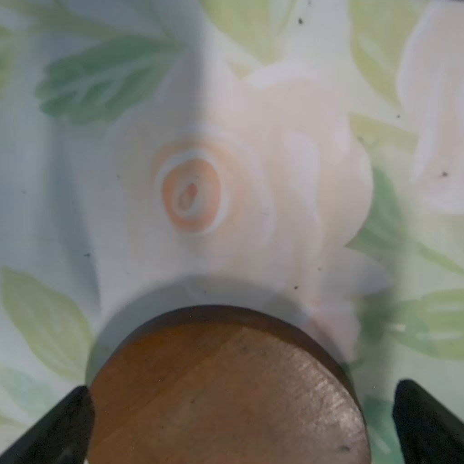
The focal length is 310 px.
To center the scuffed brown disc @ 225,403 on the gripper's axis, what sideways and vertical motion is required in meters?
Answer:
left: 0.004 and down: 0.016
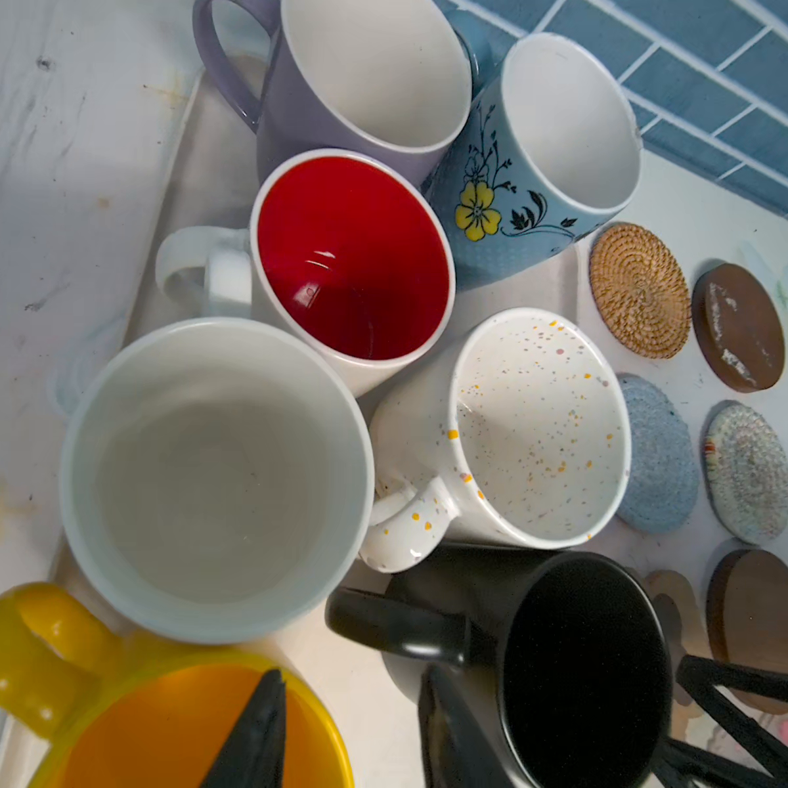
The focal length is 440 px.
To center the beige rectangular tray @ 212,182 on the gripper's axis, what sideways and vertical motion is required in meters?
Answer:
left: 0.073 and up: 0.093
